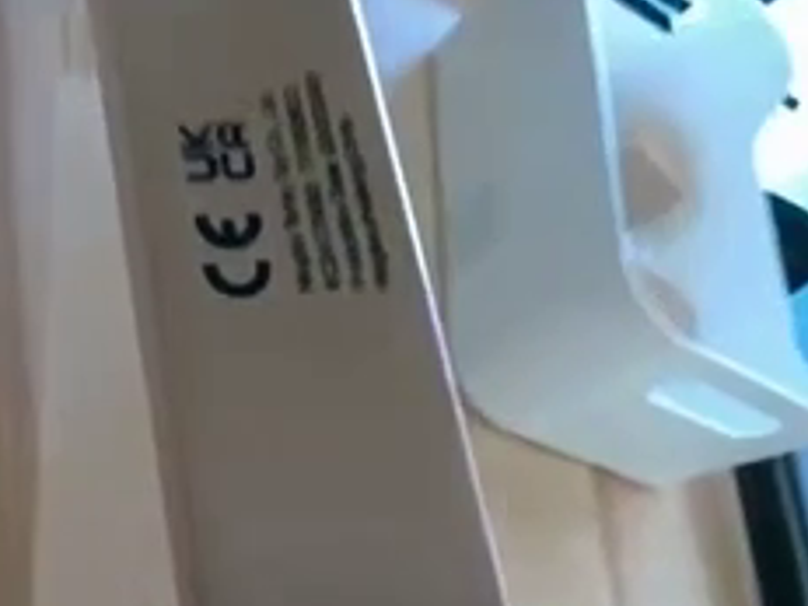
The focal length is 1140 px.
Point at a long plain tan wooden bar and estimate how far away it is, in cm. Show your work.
Position in the image: (281, 338)
Opposite edges: (147, 339), (423, 277)
Size in pixels = sqrt((423 - 147)^2 + (339 - 277)^2) = 283 px
Real size ≈ 2.9 cm
Distance = focal length * real size / size in pixels = 1140 * 2.9 / 283 = 11.7 cm
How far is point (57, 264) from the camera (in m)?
0.316
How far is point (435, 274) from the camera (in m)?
0.414
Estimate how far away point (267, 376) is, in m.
0.114
